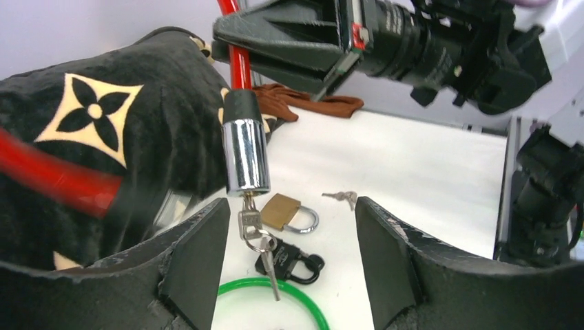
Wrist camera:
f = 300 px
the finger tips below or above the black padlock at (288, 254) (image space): Above
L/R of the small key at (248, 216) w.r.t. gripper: Left
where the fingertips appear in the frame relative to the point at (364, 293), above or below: Above
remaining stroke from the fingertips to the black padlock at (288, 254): 9.6 cm
